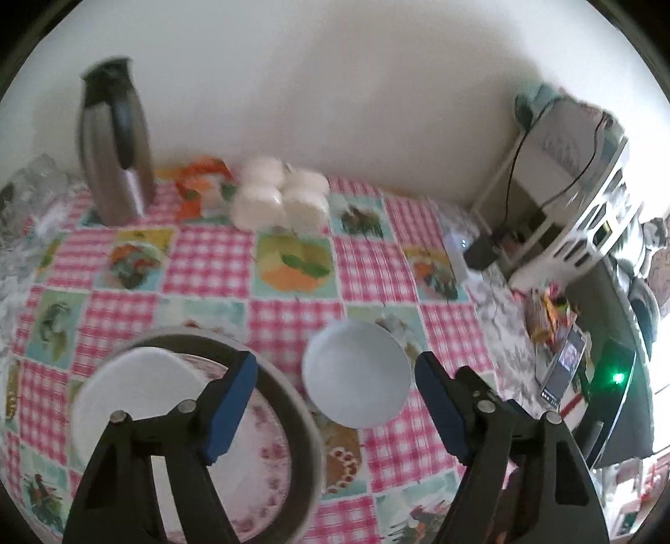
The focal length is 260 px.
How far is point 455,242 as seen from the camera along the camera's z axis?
1.495ft

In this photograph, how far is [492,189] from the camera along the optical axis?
571 mm

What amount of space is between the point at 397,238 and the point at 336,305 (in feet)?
0.642

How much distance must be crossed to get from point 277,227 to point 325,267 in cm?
9.6

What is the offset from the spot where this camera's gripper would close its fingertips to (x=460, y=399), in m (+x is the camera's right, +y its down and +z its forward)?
(0.044, 0.004, -0.055)

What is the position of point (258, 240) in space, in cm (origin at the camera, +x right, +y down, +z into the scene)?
(-11.0, -6.8, 36.1)

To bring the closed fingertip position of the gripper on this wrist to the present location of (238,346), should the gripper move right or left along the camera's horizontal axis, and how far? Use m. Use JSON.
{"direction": "left", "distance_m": 0.085}

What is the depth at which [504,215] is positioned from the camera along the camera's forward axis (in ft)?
2.162

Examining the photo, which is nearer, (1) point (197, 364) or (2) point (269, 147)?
(1) point (197, 364)

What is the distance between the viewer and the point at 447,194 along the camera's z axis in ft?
2.024

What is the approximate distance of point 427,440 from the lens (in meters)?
0.262

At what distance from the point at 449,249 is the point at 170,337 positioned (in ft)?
1.572

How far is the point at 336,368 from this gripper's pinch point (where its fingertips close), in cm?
14.3

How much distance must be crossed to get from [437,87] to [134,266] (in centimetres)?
62.9

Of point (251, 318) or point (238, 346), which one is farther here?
point (251, 318)

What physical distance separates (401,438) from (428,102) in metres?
0.593

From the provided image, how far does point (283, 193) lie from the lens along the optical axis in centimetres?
34.5

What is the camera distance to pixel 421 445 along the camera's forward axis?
257mm

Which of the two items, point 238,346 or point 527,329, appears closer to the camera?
point 238,346

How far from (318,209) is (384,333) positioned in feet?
0.640

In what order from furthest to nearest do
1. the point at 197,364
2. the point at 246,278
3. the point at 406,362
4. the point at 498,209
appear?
1. the point at 498,209
2. the point at 246,278
3. the point at 406,362
4. the point at 197,364

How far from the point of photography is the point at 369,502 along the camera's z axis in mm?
205

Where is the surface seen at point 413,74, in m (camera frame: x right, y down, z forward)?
(0.156, -0.414, 0.353)

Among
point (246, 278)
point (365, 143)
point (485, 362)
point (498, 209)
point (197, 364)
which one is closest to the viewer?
point (197, 364)

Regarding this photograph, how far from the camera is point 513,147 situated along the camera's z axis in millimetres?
463

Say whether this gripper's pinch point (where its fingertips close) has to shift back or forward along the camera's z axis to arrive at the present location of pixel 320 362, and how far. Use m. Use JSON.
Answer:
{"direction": "forward", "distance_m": 0.128}

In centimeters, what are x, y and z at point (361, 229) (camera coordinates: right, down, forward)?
(4.8, -10.2, 44.1)
